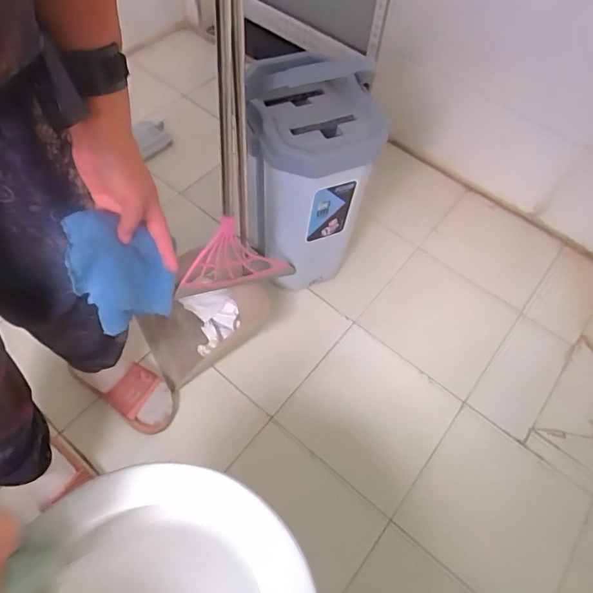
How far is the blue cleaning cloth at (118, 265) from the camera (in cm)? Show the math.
Endpoints: (78, 211), (125, 332)
Actual size ≈ 14.5 cm
Apparent size = √((125 − 78)² + (332 − 211)²) = 130 px
Focal length ≈ 450 px
Depth = focal length × actual size / apparent size = 450 × 14.5 / 130 = 50.2 cm
